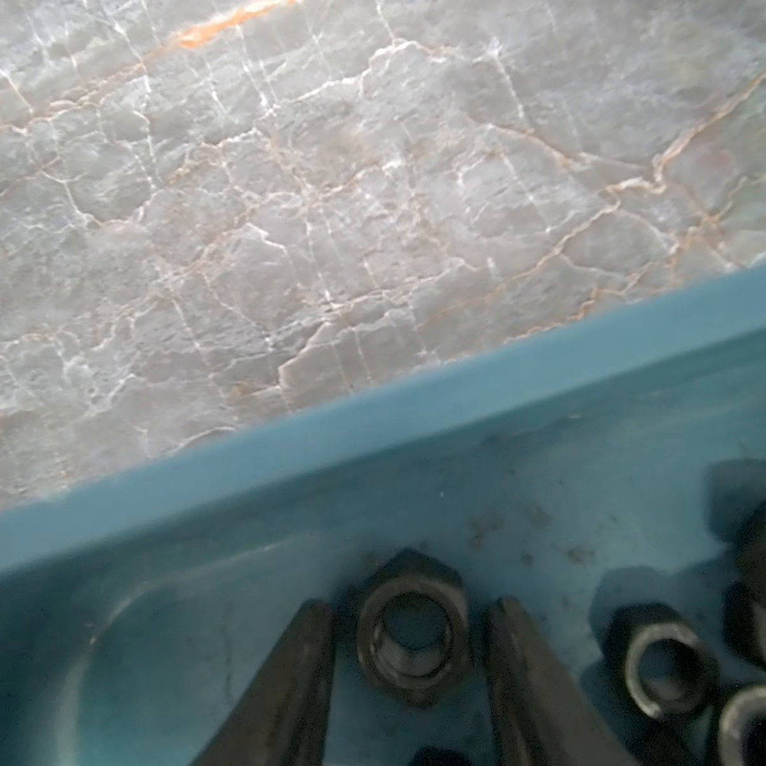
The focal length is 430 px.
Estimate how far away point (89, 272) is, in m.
0.117
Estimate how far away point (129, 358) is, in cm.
11.4
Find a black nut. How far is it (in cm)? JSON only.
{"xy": [650, 634], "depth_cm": 8.7}
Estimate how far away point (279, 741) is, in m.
0.065
